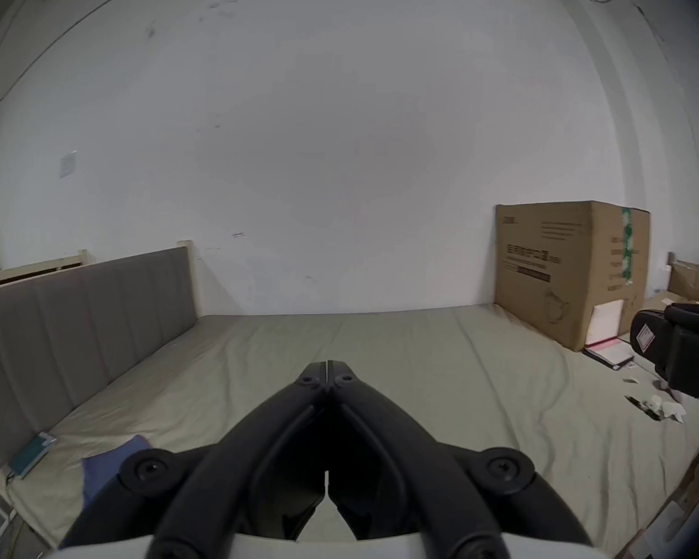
Is it the case that the point at (180, 384) lies farther from the camera than the point at (249, 57)?
=> No.
distance the point at (180, 384) and the point at (481, 288)
Give it in centimeters. Just the number.
=> 132.2
From where this photo was taken, how far away is the point at (146, 203), in centimeters? Just the number.
=> 102.7
i need the depth for the point at (278, 284)
Give it in centimeters. Just the number.
=> 115.6
What's the range from the camera to the point at (481, 288), in centimeters? Just the number.
=> 121.5
Work out how far the point at (286, 65) is from the camera's viewpoint. Give it in centimeters. Just the number.
=> 92.9
Along the viewing direction, how far away is the point at (306, 197), in centimeters? Just the number.
=> 108.1
